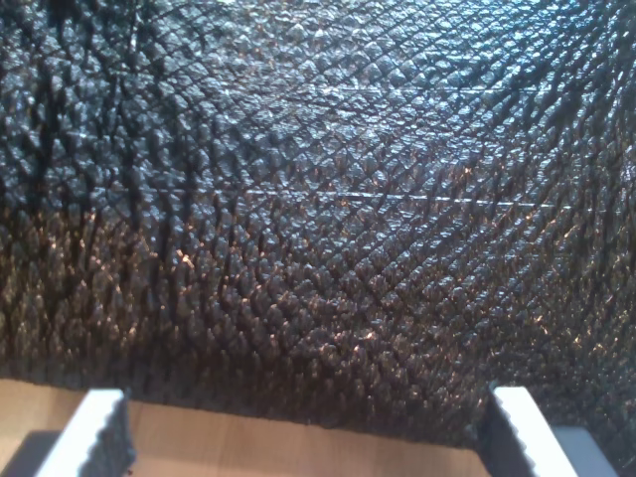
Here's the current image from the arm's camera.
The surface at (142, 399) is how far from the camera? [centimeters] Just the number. 23.2
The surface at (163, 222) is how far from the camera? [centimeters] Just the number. 23.9
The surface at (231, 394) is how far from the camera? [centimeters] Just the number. 23.4
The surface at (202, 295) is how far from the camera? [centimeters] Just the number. 23.4
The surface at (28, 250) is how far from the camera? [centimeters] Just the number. 22.5
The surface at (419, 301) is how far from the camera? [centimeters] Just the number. 25.7
